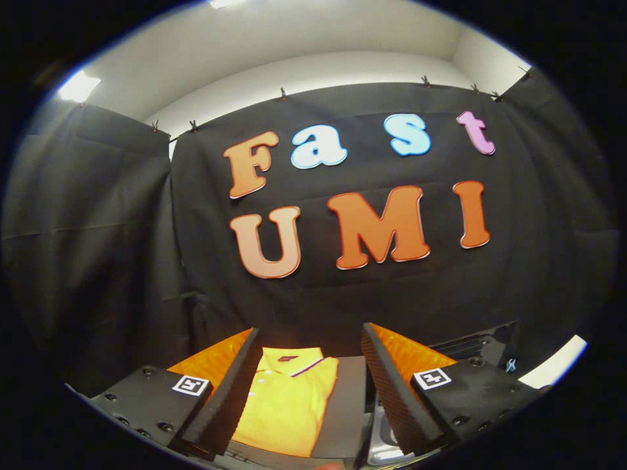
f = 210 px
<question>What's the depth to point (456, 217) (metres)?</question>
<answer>around 0.718 metres</answer>
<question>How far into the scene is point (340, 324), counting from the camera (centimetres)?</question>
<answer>around 79.8 centimetres</answer>
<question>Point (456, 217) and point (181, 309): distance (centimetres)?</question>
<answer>around 127.6 centimetres</answer>
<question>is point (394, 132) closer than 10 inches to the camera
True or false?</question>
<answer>false</answer>
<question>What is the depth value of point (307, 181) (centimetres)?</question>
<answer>around 83.1 centimetres</answer>
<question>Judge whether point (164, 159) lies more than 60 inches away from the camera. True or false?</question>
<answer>false</answer>
